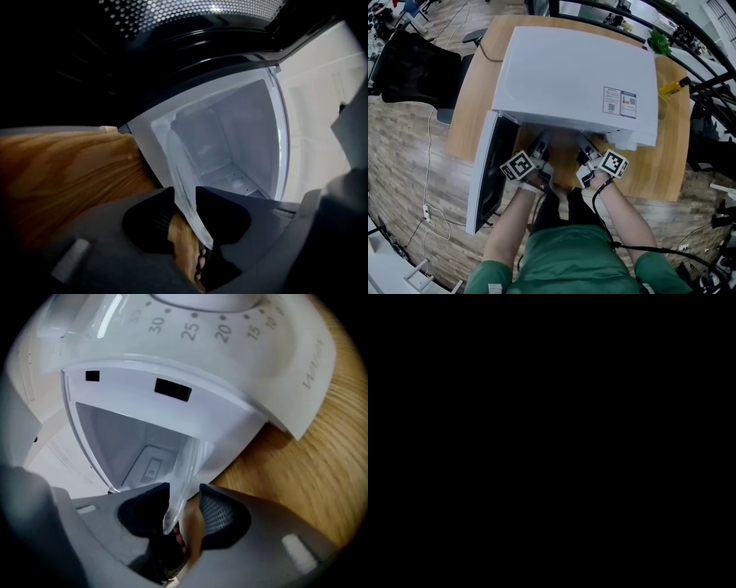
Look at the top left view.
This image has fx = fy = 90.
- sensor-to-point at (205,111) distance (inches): 14.3
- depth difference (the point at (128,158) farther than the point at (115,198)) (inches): 1.8
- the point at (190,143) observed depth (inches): 15.9
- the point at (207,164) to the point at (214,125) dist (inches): 7.5
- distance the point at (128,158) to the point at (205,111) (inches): 13.5
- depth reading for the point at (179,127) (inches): 15.2
